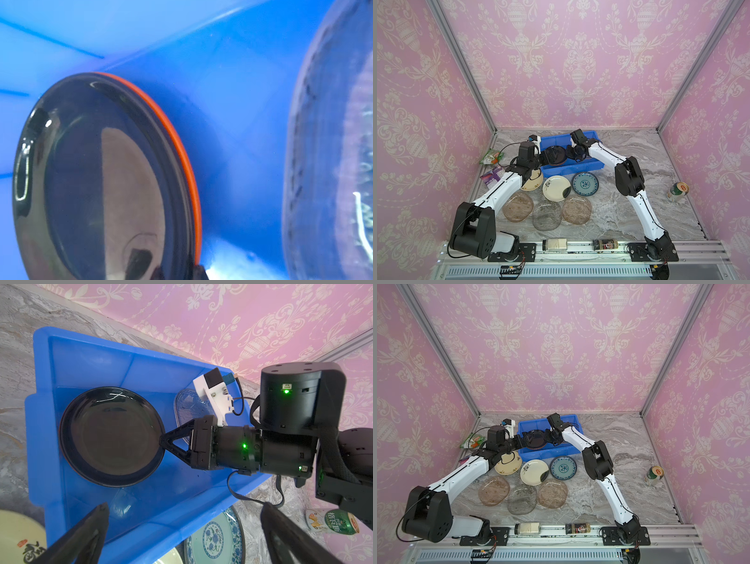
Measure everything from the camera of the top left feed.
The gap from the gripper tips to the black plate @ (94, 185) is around 7.2 cm.
